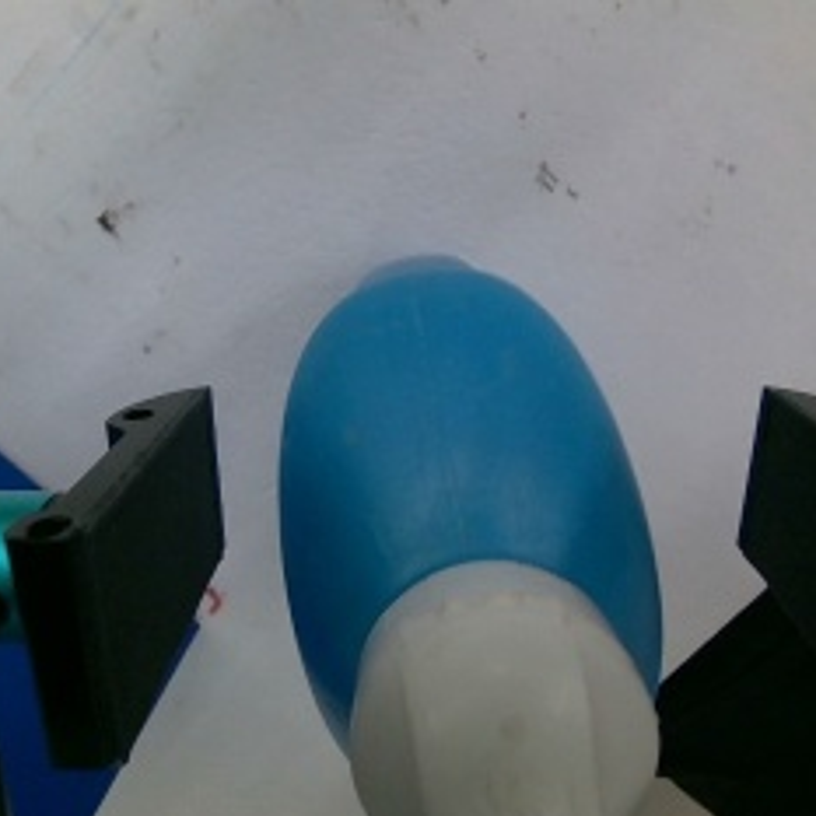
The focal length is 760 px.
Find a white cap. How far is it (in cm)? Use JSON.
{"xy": [502, 723], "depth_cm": 7.4}
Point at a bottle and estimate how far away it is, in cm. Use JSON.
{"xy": [471, 572], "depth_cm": 8.6}
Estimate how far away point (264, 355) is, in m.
0.260
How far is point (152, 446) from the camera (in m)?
0.087
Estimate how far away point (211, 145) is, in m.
0.245
